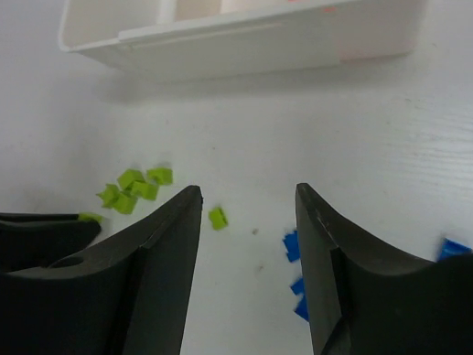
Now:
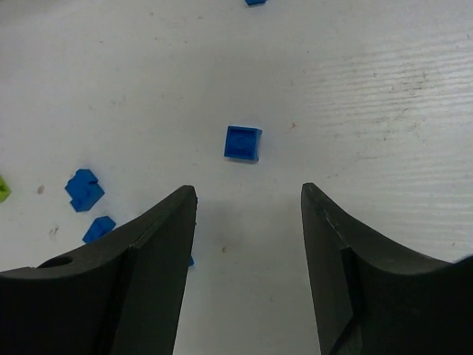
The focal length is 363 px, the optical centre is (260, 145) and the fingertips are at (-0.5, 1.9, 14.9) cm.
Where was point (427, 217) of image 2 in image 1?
out of view
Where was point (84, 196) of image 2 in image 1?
[296, 251]
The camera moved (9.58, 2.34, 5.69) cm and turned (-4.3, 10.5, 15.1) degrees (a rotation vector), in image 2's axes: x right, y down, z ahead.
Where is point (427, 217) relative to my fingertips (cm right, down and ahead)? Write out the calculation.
Same point in image 1: out of view, so can't triangulate
Depth ≈ 16.3 cm
Right of the camera = (x - centre x) · depth / focal length = (427 - 260) · 16.3 / 363 = 7.5 cm
Down from the camera = (y - centre y) · depth / focal length = (217 - 145) · 16.3 / 363 = 3.2 cm
From the fingertips = (right, down, depth) - fingertips = (7.5, 3.2, 16.3) - (-0.5, 1.9, 14.9) = (8.0, 1.3, 1.4) cm
Between the fingers? no
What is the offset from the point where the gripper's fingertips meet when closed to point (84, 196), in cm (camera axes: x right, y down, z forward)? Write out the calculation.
Same point in image 1: (296, 251)
Lens distortion: small
With the camera's turn undone = (296, 251) rotated by (4.3, -10.5, -15.1) degrees = (252, 218)
Disparity in x = 252 - 84 = 168 px
Pixels from centre = 252 - 260 = -8 px
Depth = (focal length · move right - pixels from centre · move ahead) / disparity = (363 · 9.58 - (-8) · 5.69) / 168 = (3477.54 - (-45.52)) / 168 = 3523.06 / 168 = 21.0 cm
Right of the camera = (x - centre x) · depth / focal length = (84 - 260) · 21.0 / 363 = -10.2 cm
Down from the camera = (y - centre y) · depth / focal length = (196 - 145) · 21.0 / 363 = 3.0 cm
From the fingertips = (right, down, depth) - fingertips = (-10.2, 3.0, 21.0) - (-0.5, 1.9, 14.9) = (-9.7, 1.1, 6.1) cm
Between the fingers? no
